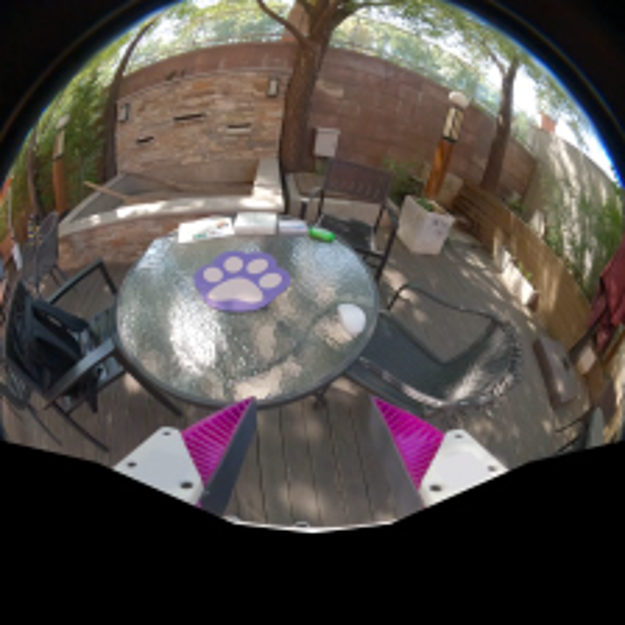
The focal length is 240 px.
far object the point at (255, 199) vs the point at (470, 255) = The point at (470, 255)
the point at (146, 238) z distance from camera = 5.2 feet
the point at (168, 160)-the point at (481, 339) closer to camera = The point at (481, 339)
